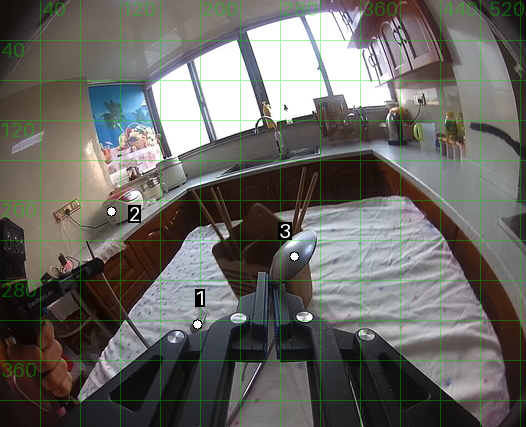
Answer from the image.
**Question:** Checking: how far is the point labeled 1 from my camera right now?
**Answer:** About 35.6 cm

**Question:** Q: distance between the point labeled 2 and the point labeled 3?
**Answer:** About 159.0 cm

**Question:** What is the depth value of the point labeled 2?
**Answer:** About 117.6 cm

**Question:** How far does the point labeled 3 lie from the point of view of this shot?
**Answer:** About 10.7 cm

